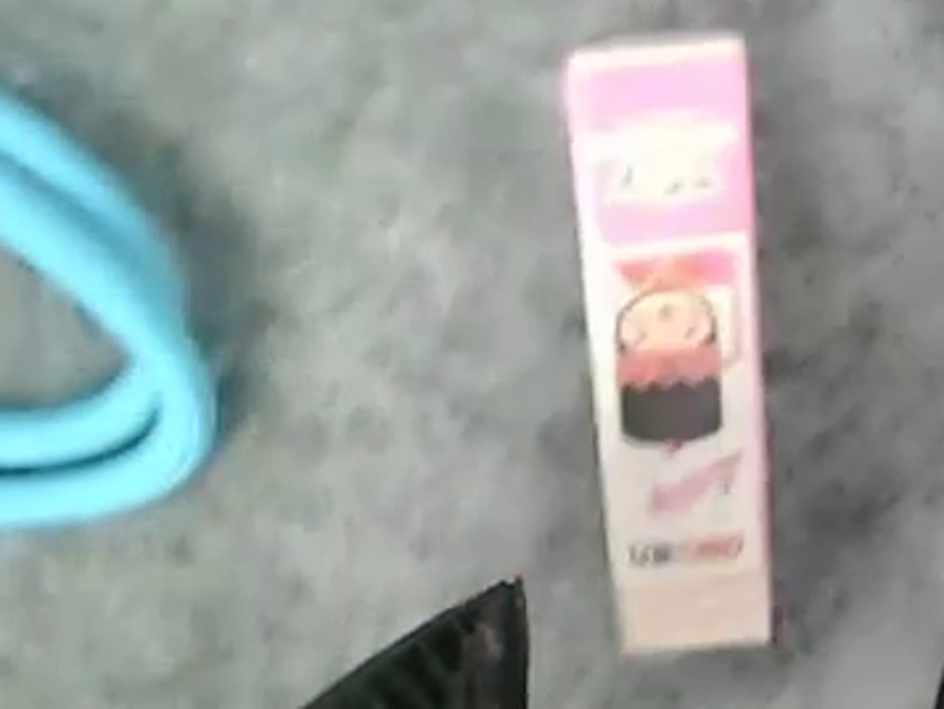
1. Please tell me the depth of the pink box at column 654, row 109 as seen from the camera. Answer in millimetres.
~108 millimetres.
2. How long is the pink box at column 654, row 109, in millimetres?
~62 millimetres.
